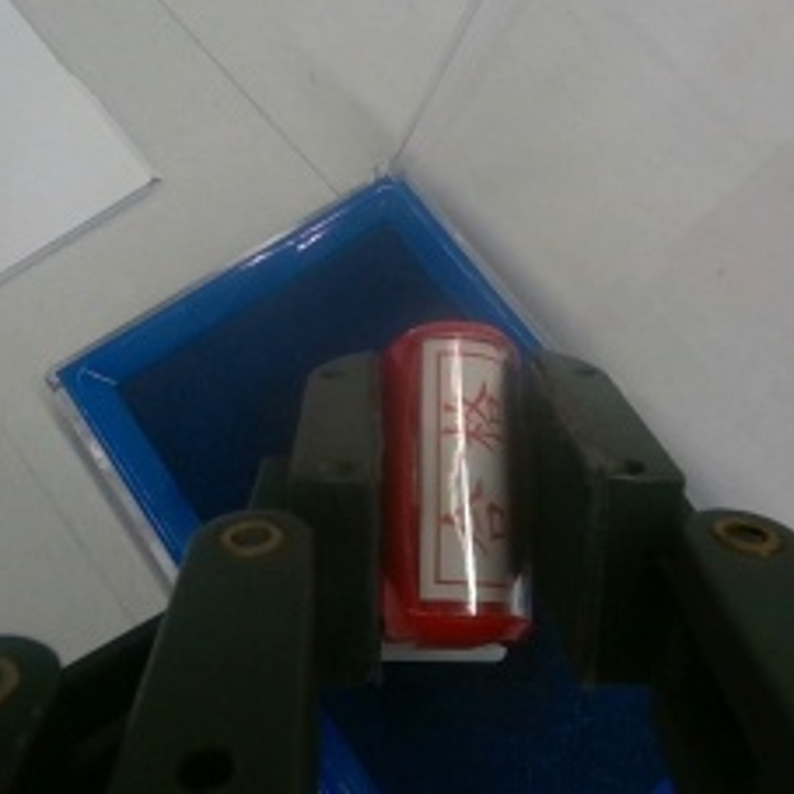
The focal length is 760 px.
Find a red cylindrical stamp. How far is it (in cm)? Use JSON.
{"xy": [452, 575], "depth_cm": 9.0}
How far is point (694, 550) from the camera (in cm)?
6.8
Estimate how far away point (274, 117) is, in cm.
19.0
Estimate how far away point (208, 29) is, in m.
0.199
